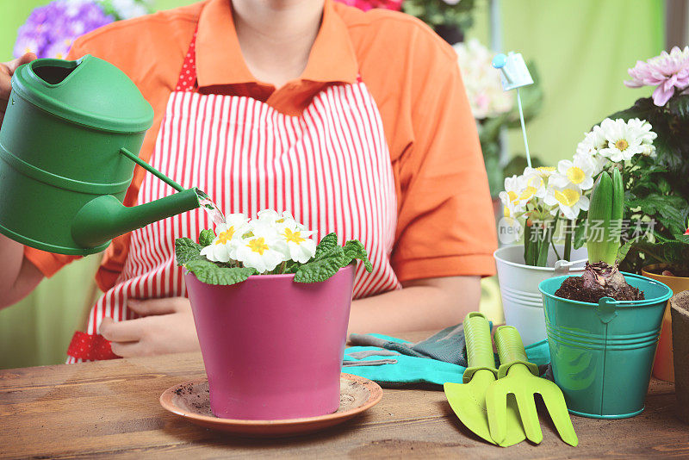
**Question:** Measure how far the green garden trowel at (478, 384) and the plant label stake at (515, 81) are from each other. In m, please.
**Answer:** 0.339 metres.

**Question:** Camera distance of the white metal bucket at (528, 288) in m?
**Answer:** 0.971 metres.

**Question:** I need the actual distance from the terracotta saucer at (201, 413) to the teal metal bucket at (604, 347), not the on-screen one. In m, please.
**Answer:** 0.336 metres.

**Question:** Which of the pink flower pot at (272, 345) and the plant label stake is the camera farther from?
**Answer:** The plant label stake.

